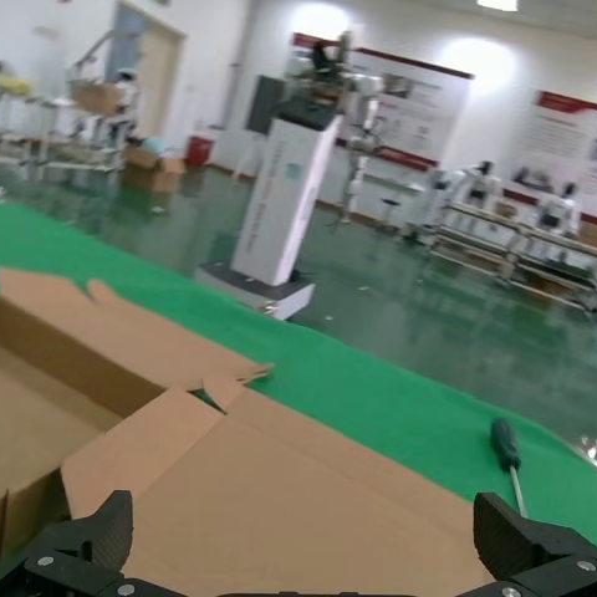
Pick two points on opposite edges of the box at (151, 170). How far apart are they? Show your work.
Real size ≈ 60.4 cm
Endpoints: (126, 163), (179, 179)
Size in the image = √((179 - 126)² + (179 - 163)²) = 55 px
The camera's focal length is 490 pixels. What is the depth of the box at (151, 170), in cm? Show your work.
Distance from the camera = focal length · real size / size in the image = 490 · 60.4 / 55 = 538.1 cm
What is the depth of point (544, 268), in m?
5.57
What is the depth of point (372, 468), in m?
0.42
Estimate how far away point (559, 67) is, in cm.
556.2
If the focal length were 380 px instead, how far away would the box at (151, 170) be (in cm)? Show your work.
Distance from the camera = focal length · real size / size in the image = 380 · 60.4 / 55 = 417.3 cm
